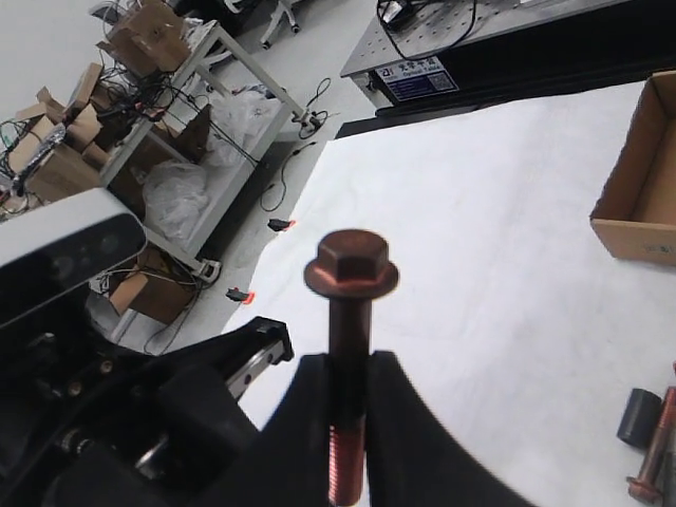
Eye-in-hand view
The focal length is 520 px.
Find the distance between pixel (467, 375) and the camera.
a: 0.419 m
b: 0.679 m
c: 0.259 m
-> a
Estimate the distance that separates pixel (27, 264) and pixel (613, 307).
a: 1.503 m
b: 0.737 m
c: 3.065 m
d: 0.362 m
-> d
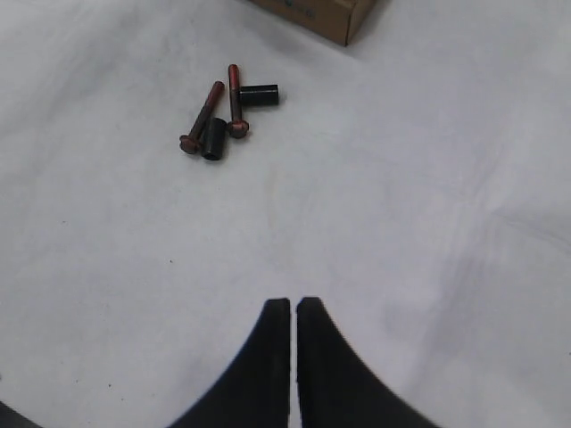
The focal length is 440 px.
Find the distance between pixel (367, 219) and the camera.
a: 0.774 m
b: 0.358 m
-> b
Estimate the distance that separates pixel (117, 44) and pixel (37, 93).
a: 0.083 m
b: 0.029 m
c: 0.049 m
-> a
